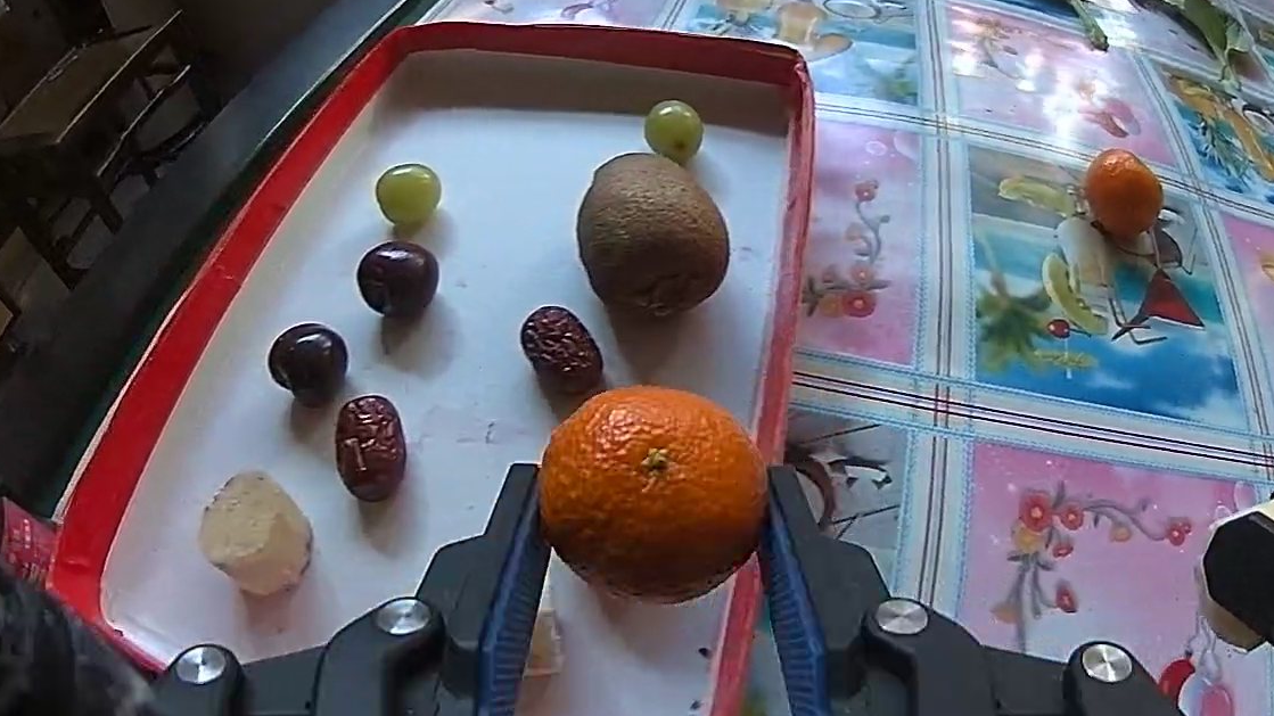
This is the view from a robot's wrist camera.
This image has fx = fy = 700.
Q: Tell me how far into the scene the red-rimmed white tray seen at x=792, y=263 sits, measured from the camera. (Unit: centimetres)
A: around 21.0 centimetres
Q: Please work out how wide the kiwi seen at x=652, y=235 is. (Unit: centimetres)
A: around 4.5 centimetres
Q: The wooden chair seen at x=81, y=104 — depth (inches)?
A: around 35.5 inches
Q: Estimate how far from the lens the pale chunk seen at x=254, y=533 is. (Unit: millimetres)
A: around 159 millimetres
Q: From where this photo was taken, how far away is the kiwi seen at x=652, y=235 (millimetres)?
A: around 205 millimetres
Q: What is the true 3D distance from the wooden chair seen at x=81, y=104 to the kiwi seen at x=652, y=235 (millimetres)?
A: around 1276 millimetres
